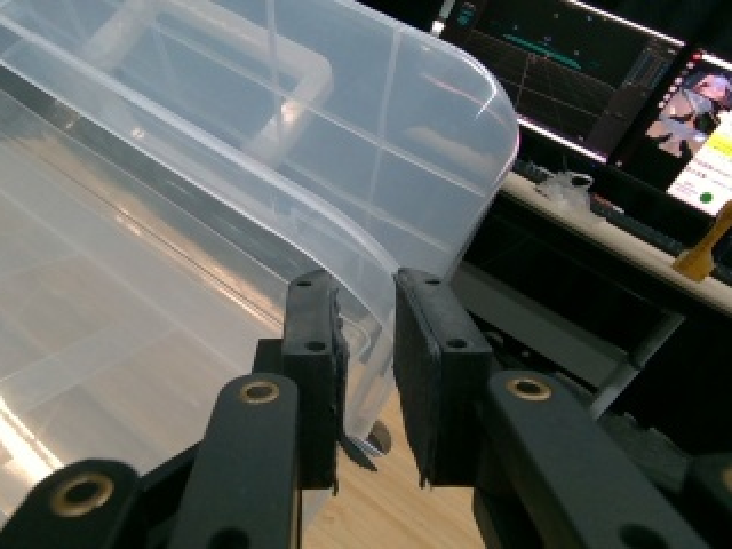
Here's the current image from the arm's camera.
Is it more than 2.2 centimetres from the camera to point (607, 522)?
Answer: yes
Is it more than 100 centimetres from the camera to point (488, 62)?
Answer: yes
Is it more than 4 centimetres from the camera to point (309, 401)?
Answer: yes
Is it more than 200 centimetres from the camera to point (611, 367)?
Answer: no
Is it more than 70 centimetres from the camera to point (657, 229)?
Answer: yes
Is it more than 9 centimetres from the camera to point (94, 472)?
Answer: no
